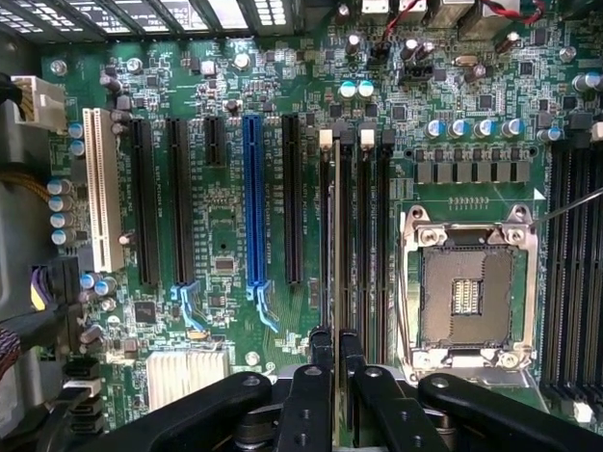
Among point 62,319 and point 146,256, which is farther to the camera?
point 146,256

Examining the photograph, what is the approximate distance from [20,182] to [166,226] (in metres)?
0.075

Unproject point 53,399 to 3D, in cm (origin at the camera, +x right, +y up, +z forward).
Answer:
(-14.5, -10.1, 21.8)

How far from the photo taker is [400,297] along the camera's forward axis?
8.27 inches

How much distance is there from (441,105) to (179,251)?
16.1 centimetres

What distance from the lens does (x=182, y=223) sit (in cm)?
20.7

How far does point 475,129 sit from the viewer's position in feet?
0.656

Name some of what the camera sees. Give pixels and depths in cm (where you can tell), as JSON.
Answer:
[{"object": "open silver processor socket", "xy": [465, 293], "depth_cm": 21.0}, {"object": "ram", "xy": [337, 235]}]

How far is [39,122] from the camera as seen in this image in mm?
186

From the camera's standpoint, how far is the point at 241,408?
3.69 inches

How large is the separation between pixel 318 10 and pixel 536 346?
8.70 inches

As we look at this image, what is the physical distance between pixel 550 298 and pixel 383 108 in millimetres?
138

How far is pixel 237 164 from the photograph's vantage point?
208mm

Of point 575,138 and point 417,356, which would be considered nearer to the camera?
point 575,138

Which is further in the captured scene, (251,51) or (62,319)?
(251,51)

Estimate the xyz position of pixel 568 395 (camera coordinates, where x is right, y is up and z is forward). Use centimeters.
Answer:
(14.7, -9.3, 20.5)

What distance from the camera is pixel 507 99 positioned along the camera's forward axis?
0.658 ft

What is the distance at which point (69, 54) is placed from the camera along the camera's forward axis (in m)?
0.204
